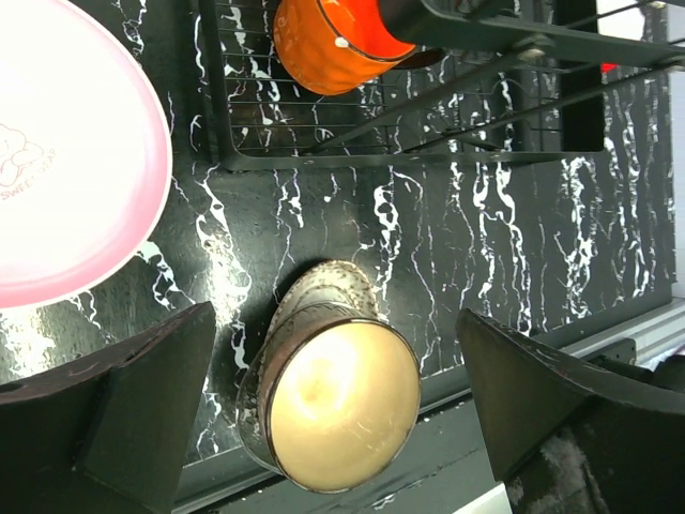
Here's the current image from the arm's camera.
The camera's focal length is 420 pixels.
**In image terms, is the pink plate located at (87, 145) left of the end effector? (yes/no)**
Yes.

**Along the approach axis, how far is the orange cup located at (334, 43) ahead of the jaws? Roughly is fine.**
19 centimetres more.

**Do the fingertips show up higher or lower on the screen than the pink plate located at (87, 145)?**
The fingertips are lower in the picture.

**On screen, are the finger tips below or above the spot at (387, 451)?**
In the shot, the finger tips are above the spot at (387, 451).

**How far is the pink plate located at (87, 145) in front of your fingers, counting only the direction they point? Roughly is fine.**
The pink plate located at (87, 145) is 16 centimetres ahead.

